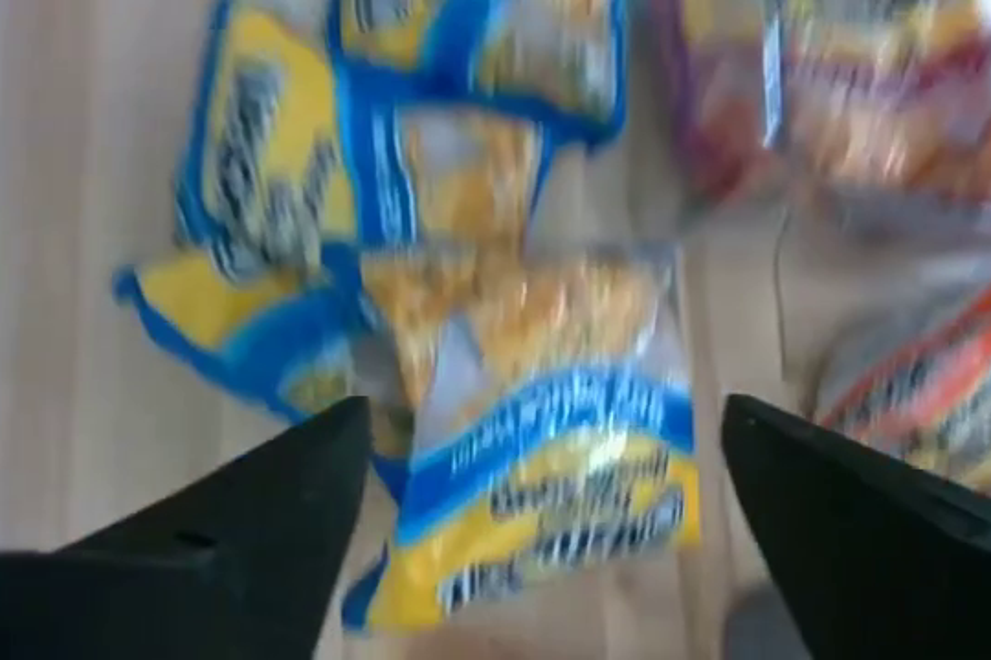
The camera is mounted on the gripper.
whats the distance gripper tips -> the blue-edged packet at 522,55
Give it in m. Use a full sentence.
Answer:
The blue-edged packet at 522,55 sits 0.16 meters from the gripper's fingertips.
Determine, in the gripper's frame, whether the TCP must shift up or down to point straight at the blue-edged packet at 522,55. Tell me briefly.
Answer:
Go up.
